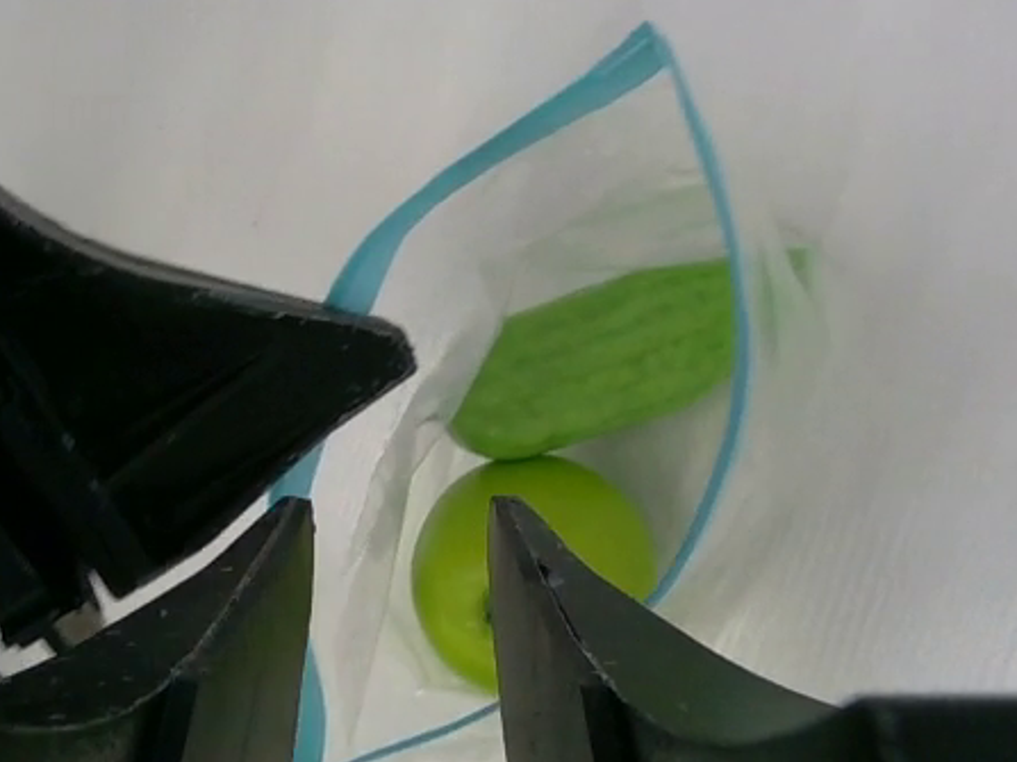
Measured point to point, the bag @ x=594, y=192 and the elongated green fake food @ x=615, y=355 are 9.1 cm apart.
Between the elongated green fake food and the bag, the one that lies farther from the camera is the bag.
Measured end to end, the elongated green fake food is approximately 9.3 cm.
